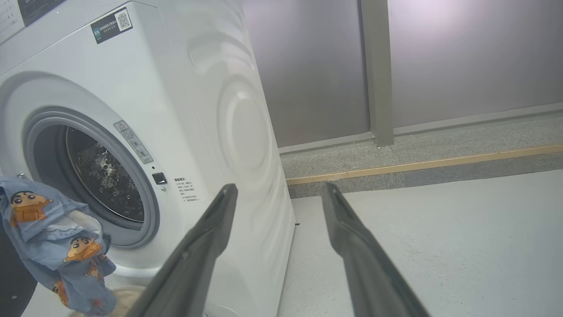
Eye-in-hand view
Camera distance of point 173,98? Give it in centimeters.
31.1 cm
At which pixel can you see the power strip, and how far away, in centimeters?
not in frame
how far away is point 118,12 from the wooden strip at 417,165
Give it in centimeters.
105.3 cm
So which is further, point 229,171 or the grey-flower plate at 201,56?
not in view
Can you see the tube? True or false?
false
